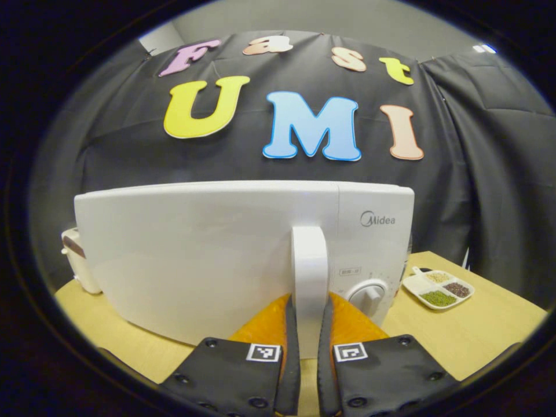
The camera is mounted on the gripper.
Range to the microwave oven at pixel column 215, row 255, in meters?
0.143 meters
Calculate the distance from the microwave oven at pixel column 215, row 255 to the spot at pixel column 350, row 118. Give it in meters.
0.712 meters
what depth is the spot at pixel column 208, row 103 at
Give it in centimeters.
57.4 centimeters
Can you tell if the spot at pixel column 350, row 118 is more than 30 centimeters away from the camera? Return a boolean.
true
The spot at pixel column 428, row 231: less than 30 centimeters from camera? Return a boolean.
false
